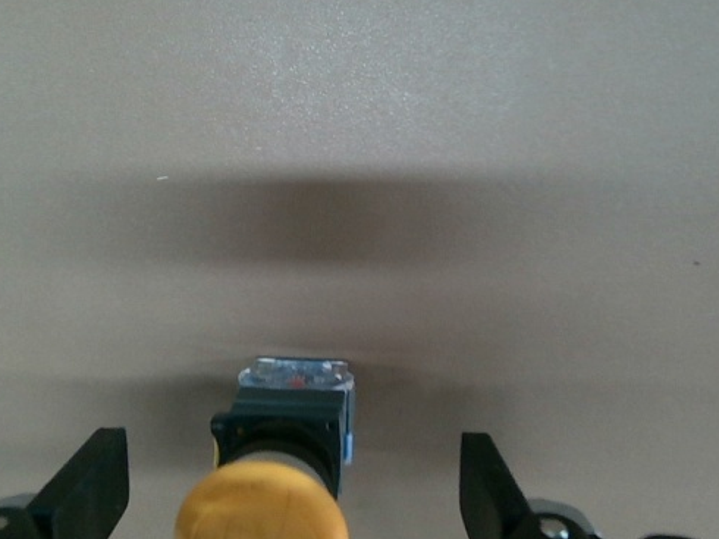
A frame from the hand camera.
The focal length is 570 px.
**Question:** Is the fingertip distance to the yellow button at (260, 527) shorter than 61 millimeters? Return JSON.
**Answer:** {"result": true}

